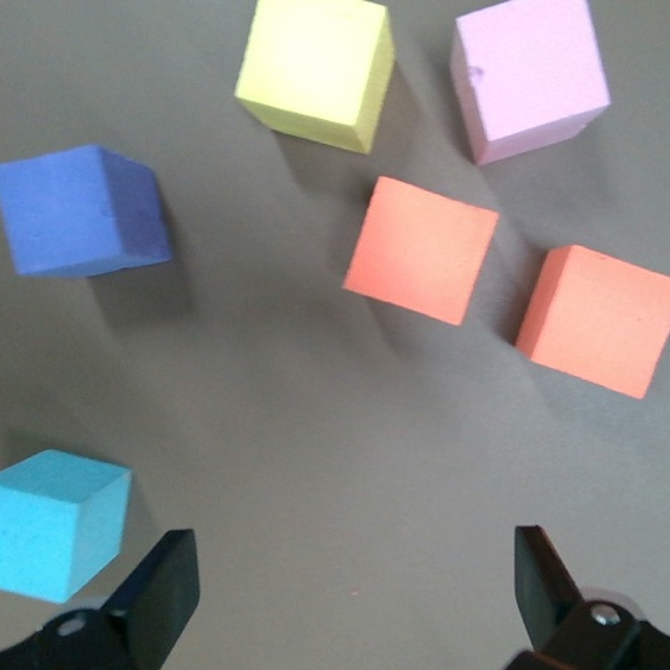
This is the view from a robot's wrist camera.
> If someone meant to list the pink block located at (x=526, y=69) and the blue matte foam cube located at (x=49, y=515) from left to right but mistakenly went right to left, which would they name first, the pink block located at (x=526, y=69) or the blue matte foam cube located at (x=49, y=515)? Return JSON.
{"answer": "the pink block"}
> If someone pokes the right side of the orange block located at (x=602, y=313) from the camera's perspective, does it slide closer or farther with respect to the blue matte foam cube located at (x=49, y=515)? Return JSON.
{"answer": "closer"}
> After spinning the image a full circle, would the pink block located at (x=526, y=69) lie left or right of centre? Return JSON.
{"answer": "right"}
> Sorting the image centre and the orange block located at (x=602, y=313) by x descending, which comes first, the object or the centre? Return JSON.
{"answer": "the object"}
